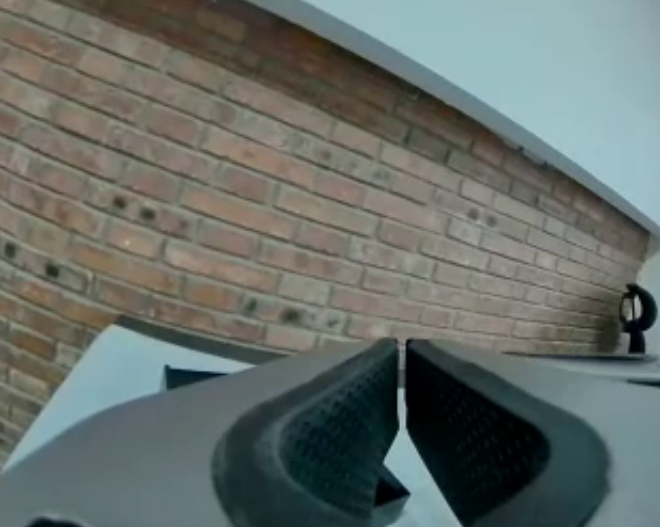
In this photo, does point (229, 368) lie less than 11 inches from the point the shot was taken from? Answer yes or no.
No
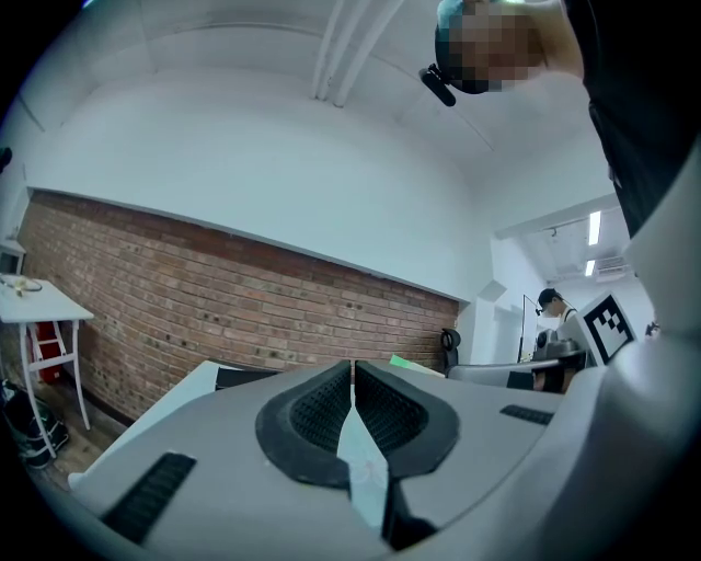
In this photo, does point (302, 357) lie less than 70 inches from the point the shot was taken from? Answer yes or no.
Yes
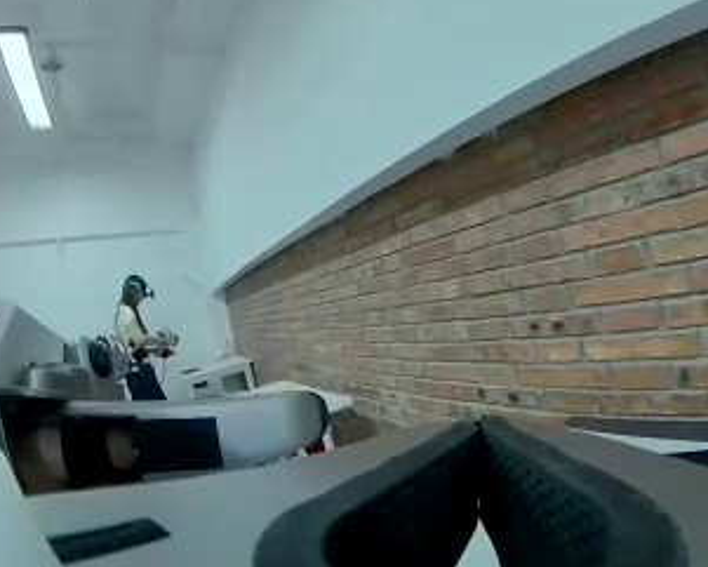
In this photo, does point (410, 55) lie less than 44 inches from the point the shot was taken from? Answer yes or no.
Yes
